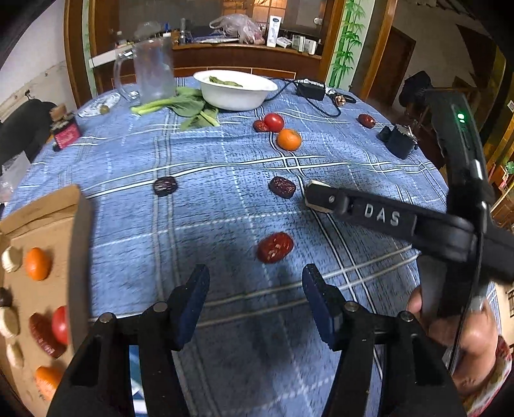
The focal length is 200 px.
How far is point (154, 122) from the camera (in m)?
0.273
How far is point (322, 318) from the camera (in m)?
0.075
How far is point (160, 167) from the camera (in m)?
0.208
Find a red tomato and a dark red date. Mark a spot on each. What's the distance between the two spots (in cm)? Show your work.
Red tomato: pixel (273, 120), depth ≈ 26.7 cm
Dark red date: pixel (272, 249), depth ≈ 15.2 cm
Difference across the image ≈ 16.8 cm
Depth difference = 26.7 - 15.2 = 11.5 cm
Distance = √(difference across the image² + depth difference²) = √(16.8² + 11.5²) = 20.4 cm
